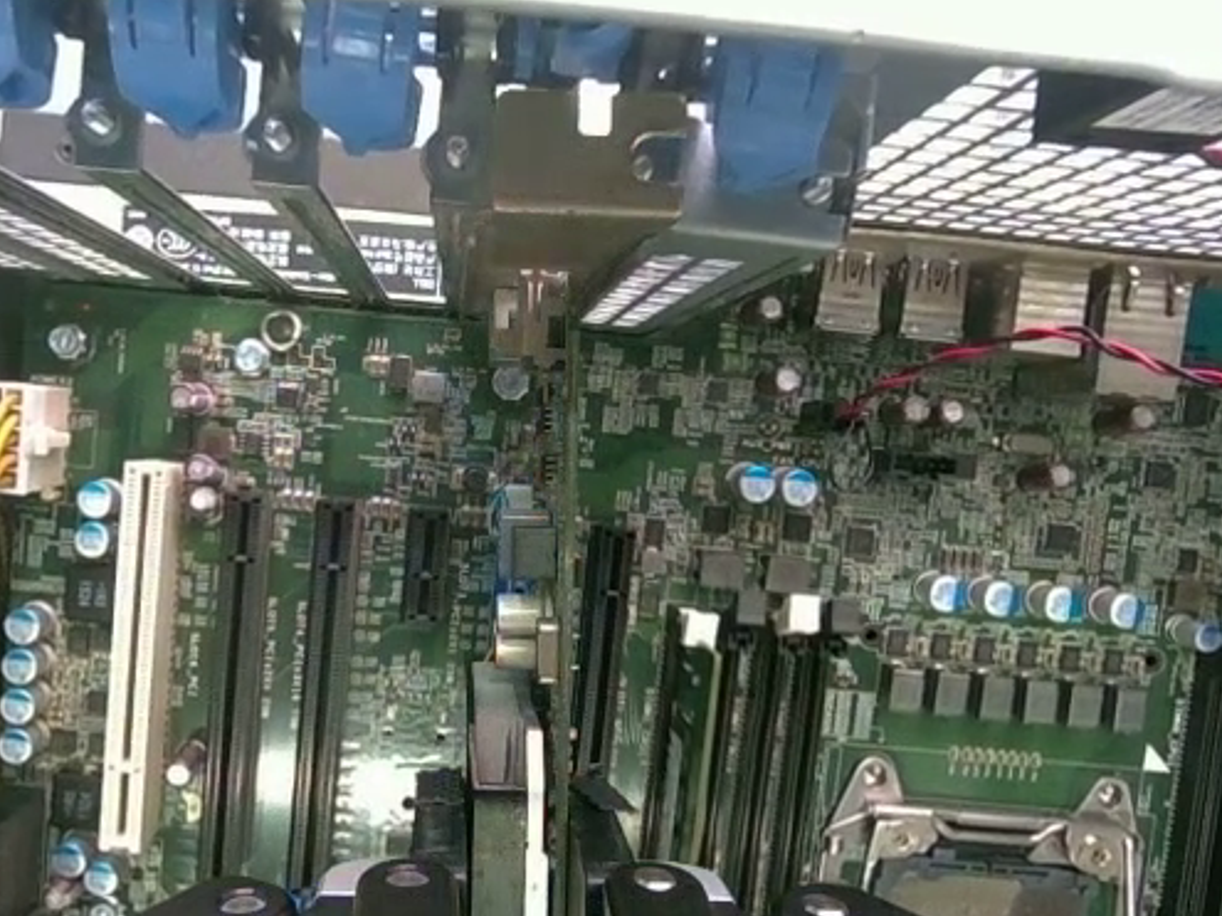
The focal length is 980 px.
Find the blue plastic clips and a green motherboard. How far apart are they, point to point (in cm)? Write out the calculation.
Blue plastic clips: at (171, 33), depth ≈ 9.3 cm
Green motherboard: at (349, 391), depth ≈ 21.8 cm
Gap in the image plane ≈ 2.1 cm
Depth gap = 21.8 − 9.3 = 12.5 cm
Straight-line distance = √(gap in the image plane² + depth gap²) = √(2.1² + 12.5²) = 12.7 cm
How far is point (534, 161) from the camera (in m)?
0.107
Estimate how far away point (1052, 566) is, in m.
0.221
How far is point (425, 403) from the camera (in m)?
0.219
